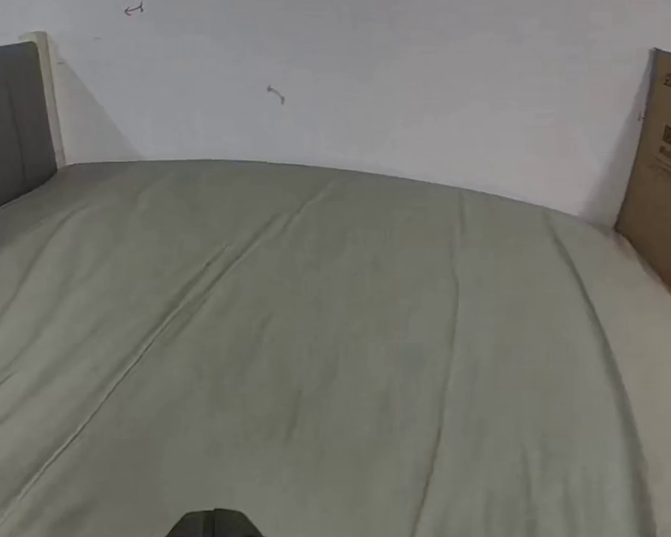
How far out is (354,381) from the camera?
36.1 cm

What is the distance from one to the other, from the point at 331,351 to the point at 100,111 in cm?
92.9

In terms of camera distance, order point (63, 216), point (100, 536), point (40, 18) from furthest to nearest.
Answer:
point (40, 18)
point (63, 216)
point (100, 536)

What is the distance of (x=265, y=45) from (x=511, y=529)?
0.954m

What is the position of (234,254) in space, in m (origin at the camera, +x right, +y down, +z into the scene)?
(-0.130, -0.020, 0.538)

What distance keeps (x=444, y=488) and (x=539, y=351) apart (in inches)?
9.31

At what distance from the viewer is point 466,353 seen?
1.382 feet

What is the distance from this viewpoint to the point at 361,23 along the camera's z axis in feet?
2.769

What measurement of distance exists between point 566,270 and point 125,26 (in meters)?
1.047

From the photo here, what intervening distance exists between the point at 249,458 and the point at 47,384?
0.636 ft

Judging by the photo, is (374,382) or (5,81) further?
(5,81)

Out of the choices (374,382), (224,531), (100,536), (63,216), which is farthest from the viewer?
(63,216)

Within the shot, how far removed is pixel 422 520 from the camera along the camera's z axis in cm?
25.2

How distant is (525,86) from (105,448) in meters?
1.045

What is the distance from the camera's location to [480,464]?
30.1 cm

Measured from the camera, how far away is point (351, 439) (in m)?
0.304

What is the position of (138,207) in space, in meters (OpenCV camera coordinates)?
(-0.331, -0.114, 0.667)

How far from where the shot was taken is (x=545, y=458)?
0.314 meters

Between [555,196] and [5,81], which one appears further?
[555,196]

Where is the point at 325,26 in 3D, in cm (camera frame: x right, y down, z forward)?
(1.2, -53.1, 84.9)

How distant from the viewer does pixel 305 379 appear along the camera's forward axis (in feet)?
1.161

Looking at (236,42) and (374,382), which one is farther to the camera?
(236,42)

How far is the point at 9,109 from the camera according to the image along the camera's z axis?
0.710 m
